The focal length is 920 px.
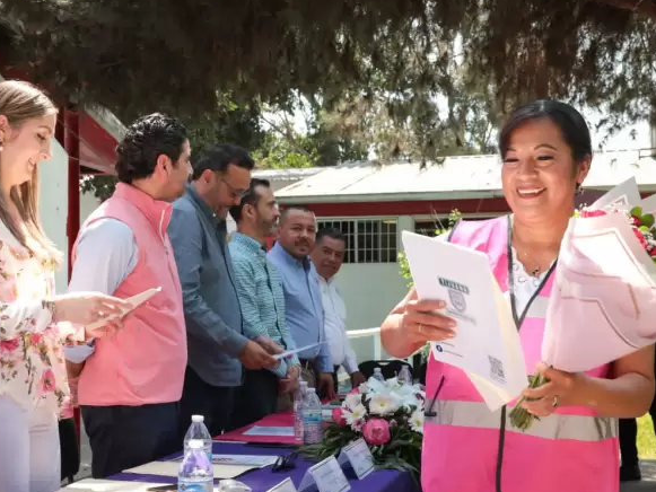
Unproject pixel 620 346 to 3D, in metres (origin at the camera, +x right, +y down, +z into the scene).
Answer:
(0.50, 0.17, 1.60)

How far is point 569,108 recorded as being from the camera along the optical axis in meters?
1.92

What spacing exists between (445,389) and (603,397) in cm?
31

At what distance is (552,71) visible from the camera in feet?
21.5

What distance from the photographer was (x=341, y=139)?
26.3ft

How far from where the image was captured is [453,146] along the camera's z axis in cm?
757

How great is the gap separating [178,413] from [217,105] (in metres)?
2.93

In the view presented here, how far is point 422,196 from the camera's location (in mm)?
14661

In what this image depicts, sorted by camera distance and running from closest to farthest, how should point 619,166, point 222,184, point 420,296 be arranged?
point 420,296 → point 222,184 → point 619,166

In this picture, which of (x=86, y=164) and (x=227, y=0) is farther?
(x=86, y=164)

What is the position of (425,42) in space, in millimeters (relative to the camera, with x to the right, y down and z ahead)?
(596, -1260, 5775)

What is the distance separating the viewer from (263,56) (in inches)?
205

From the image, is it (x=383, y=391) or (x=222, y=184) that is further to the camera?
(x=222, y=184)

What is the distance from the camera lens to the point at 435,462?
1.87 metres

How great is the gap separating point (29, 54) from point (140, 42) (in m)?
0.65

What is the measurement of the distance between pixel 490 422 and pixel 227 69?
12.6 feet

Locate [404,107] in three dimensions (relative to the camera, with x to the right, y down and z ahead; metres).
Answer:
(0.58, -1.04, 7.03)

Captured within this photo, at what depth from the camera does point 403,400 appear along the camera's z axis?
310cm

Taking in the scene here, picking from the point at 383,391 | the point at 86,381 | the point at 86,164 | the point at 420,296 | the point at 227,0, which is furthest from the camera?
the point at 86,164

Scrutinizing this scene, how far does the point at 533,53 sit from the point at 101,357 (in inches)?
183

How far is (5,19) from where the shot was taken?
5.27m

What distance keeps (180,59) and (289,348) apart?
1.91 meters

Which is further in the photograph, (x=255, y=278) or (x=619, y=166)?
(x=619, y=166)
